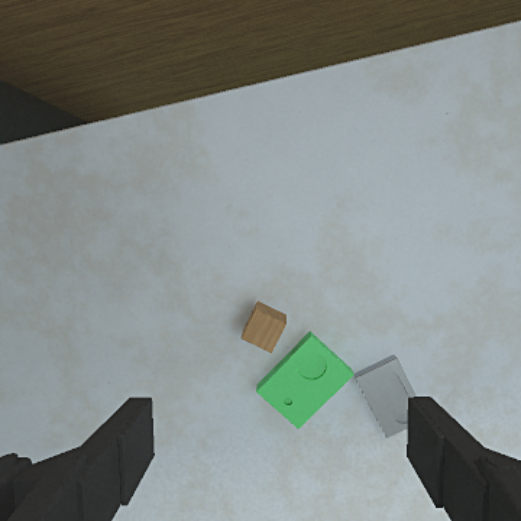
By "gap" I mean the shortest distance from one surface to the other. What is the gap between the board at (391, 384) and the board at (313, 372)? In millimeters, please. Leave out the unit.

6

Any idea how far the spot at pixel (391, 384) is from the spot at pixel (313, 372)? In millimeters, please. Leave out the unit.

85

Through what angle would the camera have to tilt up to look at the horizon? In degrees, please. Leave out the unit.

82

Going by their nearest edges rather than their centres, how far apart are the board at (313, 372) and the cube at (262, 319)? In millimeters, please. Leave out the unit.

21

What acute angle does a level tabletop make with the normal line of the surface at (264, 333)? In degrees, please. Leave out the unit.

90

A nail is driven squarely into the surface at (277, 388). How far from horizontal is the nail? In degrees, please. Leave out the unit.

90

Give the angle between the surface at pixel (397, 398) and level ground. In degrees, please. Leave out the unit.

1

